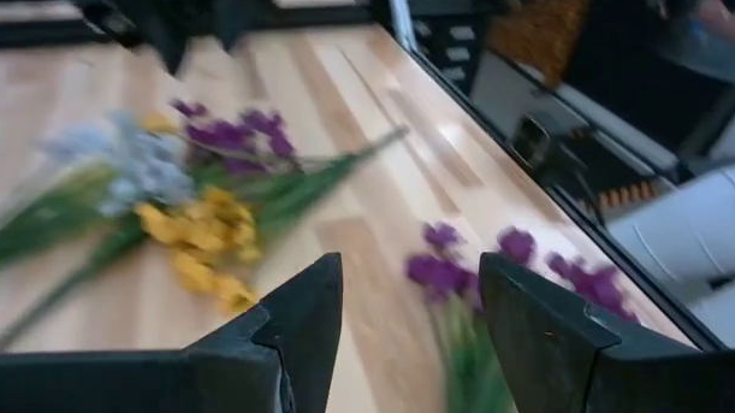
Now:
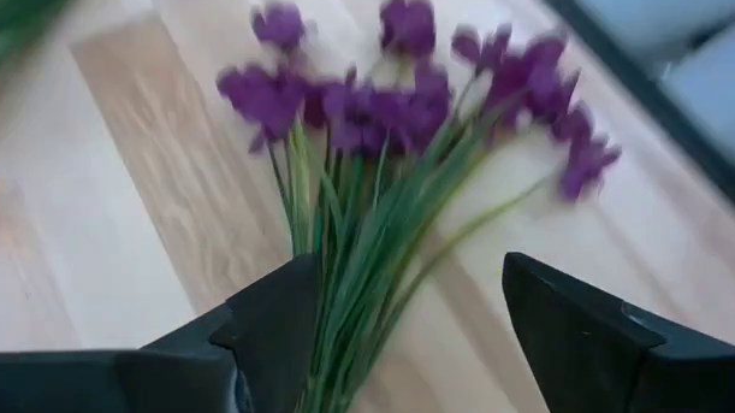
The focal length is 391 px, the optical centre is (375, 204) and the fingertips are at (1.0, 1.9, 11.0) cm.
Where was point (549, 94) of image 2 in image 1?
[609, 298]
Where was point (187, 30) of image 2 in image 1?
[382, 229]
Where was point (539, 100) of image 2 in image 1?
[602, 300]
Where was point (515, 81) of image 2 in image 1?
[588, 288]
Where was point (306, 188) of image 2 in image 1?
[453, 332]
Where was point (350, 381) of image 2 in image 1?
out of view
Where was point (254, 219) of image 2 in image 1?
[414, 345]
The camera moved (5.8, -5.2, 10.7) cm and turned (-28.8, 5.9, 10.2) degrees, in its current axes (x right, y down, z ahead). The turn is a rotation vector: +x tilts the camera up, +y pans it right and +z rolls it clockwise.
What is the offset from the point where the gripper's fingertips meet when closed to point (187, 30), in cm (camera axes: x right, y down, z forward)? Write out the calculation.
Match in image 1: (382, 229)
Lens distortion: small
Without the rotation = (382, 229) rotated by (28.8, -5.9, -10.2) degrees = (325, 23)
Disparity in x = 325 - 187 = 138 px
Pixels from centre = 325 - 375 = -50 px
Depth = (focal length × move right - pixels from centre × move ahead) / disparity = (391 × 5.8 - (-50) × 10.7) / 138 = (2267.8 - (-535)) / 138 = 2802.8 / 138 = 20.3 cm
Right of the camera ≈ -9.9 cm
Down from the camera ≈ -9.2 cm
Offset = (right, down, depth) - fingertips = (-9.9, -9.2, 20.3) - (1.0, 1.9, 11.0) = (-10.9, -11.1, 9.3) cm
Between the fingers? no
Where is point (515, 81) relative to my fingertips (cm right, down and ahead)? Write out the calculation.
Match in image 1: (588, 288)
Lens distortion: small, but the parallax is too slight for a reliable depth
Estimated depth ≈ 17.3 cm
Right of the camera = (x - centre x) × depth / focal length = (515 - 375) × 17.3 / 391 = 6.2 cm
Down from the camera = (y - centre y) × depth / focal length = (81 - 204) × 17.3 / 391 = -5.4 cm
Offset = (right, down, depth) - fingertips = (6.2, -5.4, 17.3) - (1.0, 1.9, 11.0) = (5.2, -7.3, 6.3) cm
Between the fingers? no
